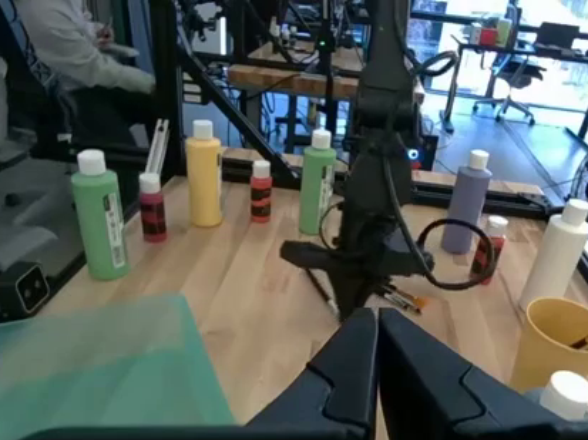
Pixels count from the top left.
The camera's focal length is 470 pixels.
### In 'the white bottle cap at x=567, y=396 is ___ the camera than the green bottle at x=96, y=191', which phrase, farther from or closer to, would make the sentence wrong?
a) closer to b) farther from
b)

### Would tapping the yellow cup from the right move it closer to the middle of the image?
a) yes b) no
a)

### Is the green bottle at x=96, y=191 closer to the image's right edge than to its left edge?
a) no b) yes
a)

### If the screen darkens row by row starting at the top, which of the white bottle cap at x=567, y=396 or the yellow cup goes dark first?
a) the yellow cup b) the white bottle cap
a)

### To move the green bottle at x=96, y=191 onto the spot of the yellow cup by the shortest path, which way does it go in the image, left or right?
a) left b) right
b)

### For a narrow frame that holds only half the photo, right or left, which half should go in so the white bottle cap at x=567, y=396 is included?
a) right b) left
a)

